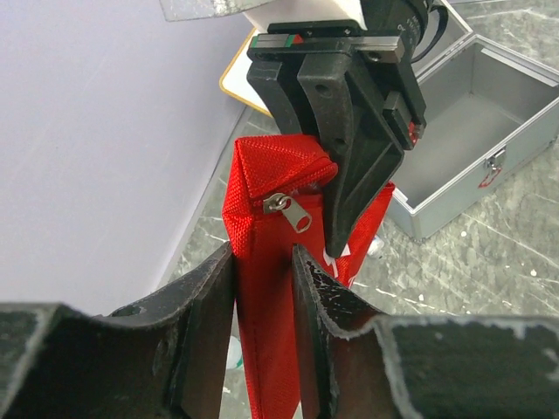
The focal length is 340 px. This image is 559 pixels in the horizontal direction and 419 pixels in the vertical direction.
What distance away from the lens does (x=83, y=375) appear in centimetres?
4.1

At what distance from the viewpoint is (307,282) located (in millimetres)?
104

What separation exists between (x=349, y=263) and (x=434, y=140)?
42.5cm

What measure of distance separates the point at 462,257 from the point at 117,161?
559 millimetres

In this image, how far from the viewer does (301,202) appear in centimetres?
16.6

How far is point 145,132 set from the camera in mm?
606

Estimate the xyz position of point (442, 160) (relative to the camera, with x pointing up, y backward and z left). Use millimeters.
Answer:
(83, -549, -264)

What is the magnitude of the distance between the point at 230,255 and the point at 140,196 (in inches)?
21.51

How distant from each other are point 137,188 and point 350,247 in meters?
0.493

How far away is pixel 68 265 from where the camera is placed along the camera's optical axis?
0.536 m

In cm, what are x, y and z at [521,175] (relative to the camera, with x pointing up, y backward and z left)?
(5.4, -49.4, -35.5)

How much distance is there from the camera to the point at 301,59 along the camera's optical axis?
16.0 cm

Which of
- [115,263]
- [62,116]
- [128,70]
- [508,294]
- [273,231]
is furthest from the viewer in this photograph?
[115,263]

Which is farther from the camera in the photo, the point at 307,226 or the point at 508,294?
the point at 508,294

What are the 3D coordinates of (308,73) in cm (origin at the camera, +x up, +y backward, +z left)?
(6.1, -14.9, -1.3)

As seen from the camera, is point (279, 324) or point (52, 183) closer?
point (279, 324)

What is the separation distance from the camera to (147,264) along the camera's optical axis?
666mm

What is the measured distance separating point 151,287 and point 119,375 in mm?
690

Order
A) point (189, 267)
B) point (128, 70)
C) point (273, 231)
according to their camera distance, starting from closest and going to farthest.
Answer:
point (273, 231) → point (128, 70) → point (189, 267)

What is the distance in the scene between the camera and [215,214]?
701 millimetres

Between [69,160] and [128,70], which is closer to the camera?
[69,160]

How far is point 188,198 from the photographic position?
0.726 metres

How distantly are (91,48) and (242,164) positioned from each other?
1.685ft
